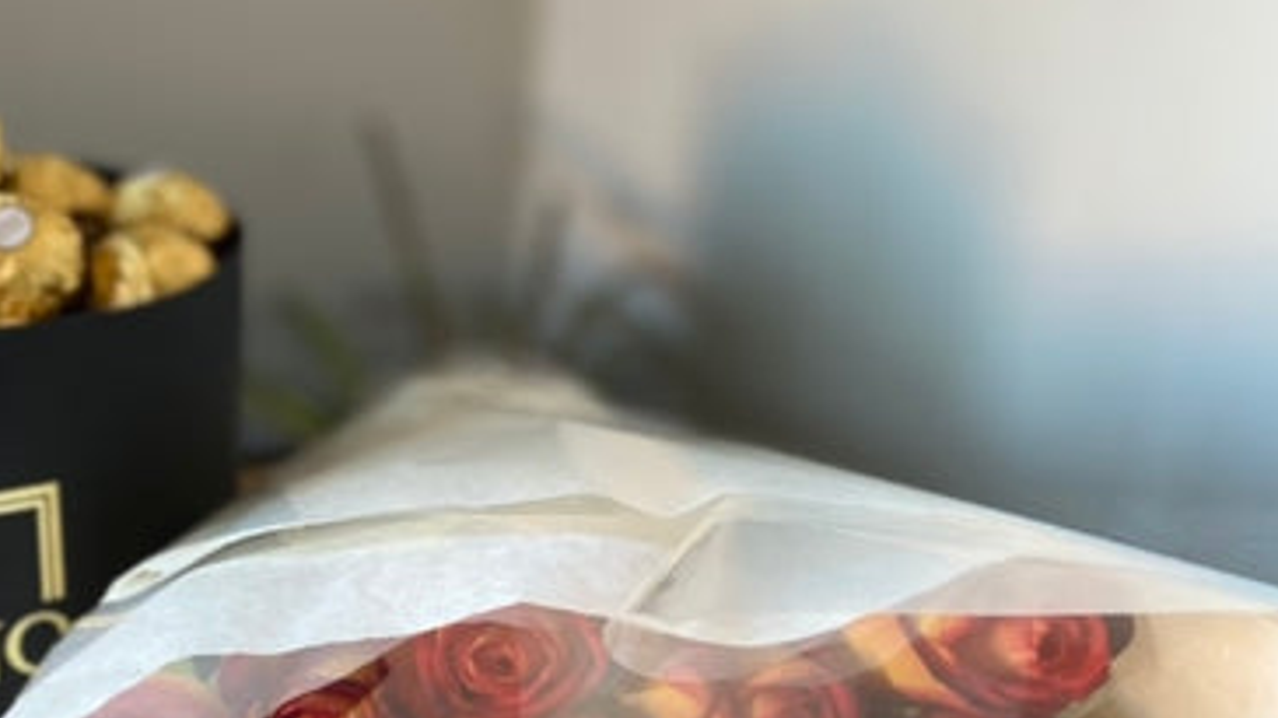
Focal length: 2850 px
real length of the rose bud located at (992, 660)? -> approximately 5.1 centimetres
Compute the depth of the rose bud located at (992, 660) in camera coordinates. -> approximately 56.2 centimetres
